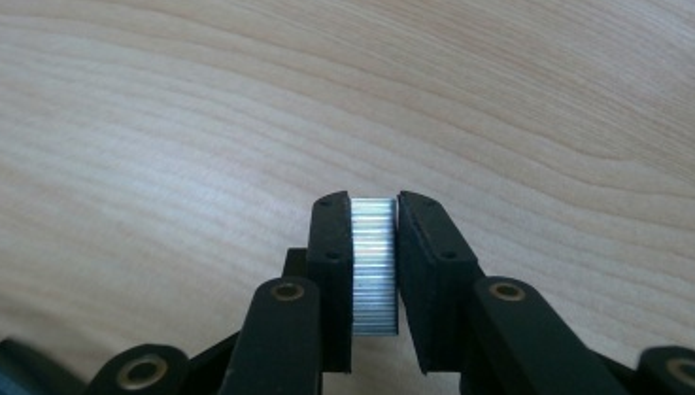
How far into the scene is the small silver ribbed metal wheel at pixel [374, 265], counting from the camera in cm? Round it. Spell it out.
Answer: ten centimetres
Give the depth of the wooden table at pixel [174, 116] relative to the camera. [cm] Round it. Spell it out.
Answer: fourteen centimetres
Distance of the spot at pixel [607, 137] from the lens in cm? Round it. Spell it out.
Answer: fourteen centimetres
